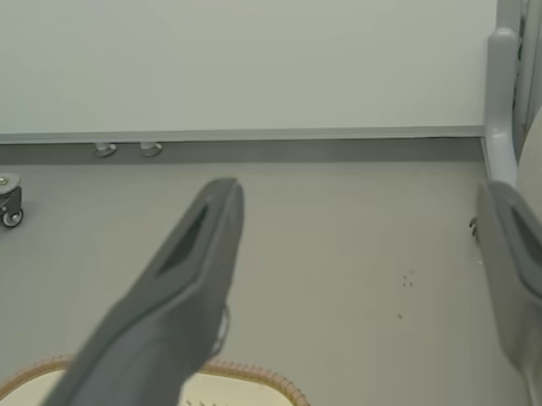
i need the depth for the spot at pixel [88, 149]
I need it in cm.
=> I'd say 111.9cm.
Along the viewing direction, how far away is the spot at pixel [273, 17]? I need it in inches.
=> 32.0in, roughly.
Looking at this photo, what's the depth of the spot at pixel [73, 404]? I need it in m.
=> Somewhere near 0.072m.
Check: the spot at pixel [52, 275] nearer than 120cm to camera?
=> Yes.
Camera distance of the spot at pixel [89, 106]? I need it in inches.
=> It's about 38.3in away.
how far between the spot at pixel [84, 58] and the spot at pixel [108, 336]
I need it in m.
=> Looks like 0.906m.
